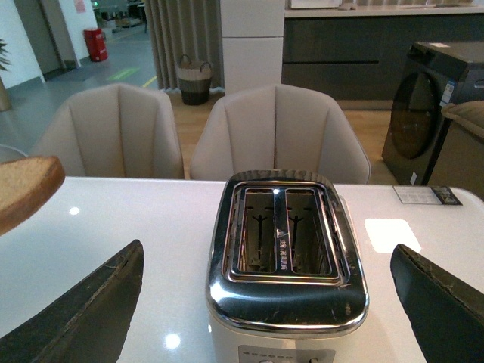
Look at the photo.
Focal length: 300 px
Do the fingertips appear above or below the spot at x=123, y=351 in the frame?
Above.
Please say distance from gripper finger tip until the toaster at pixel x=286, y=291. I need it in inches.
Roughly 7.3 in.
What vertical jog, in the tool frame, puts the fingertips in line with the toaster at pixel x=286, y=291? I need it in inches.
5.8 in down.
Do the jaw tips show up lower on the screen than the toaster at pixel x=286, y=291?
No.
